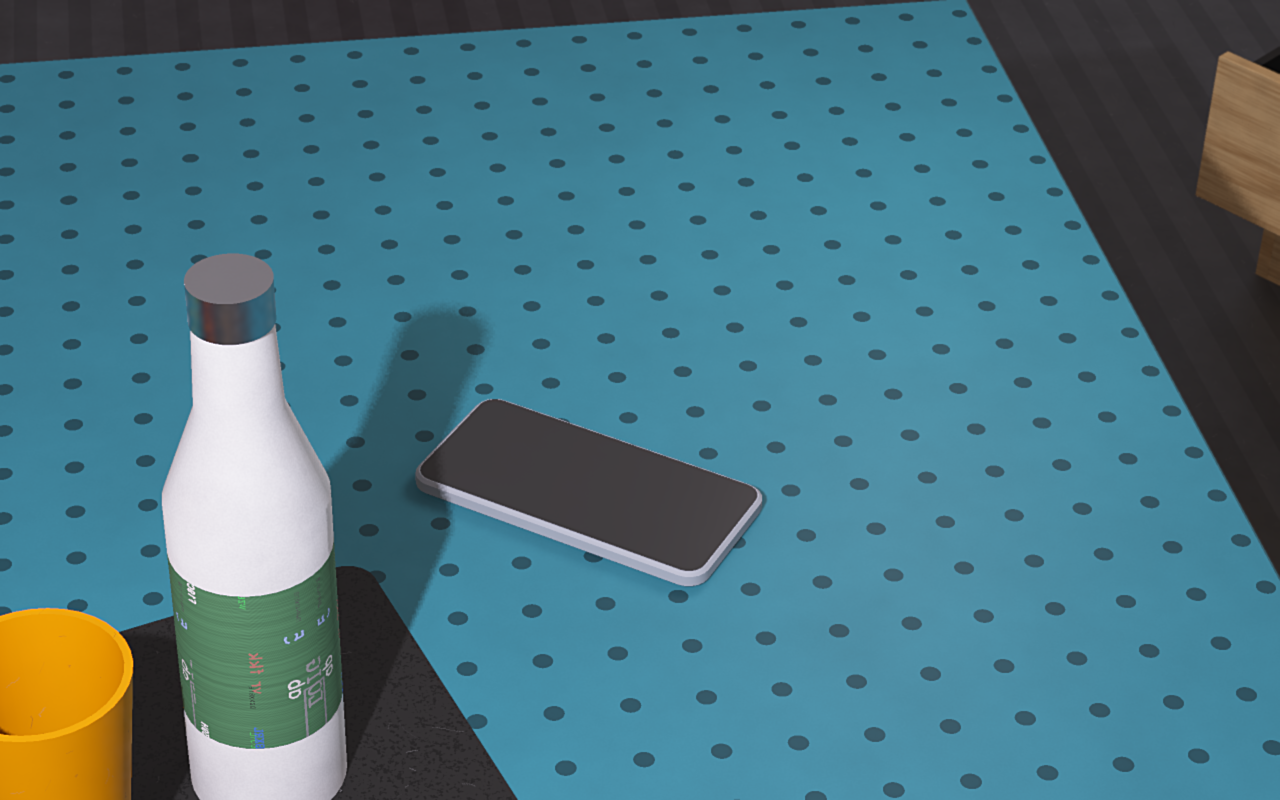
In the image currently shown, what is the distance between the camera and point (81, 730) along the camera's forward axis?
945 millimetres

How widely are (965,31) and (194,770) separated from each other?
69.5 centimetres

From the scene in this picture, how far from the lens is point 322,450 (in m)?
1.24

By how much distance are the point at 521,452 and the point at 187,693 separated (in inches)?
9.51

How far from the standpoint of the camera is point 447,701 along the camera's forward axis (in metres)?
1.11

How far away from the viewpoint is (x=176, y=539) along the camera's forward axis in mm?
981

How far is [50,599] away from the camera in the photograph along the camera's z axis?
1.15m

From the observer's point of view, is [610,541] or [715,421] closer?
[610,541]

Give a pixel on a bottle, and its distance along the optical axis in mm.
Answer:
(251, 558), 973 mm

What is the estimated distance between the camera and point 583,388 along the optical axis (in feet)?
4.19

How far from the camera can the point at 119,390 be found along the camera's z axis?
1267 millimetres

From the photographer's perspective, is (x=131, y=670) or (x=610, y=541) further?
(x=610, y=541)

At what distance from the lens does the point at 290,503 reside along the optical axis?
971mm

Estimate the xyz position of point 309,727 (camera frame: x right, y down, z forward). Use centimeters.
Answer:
(-12.3, 12.2, 103.2)

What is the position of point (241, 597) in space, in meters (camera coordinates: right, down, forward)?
(-0.141, 0.070, 0.983)

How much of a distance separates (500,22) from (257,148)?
1.51 metres

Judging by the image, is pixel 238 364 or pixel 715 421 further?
pixel 715 421

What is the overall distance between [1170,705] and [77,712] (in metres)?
0.43
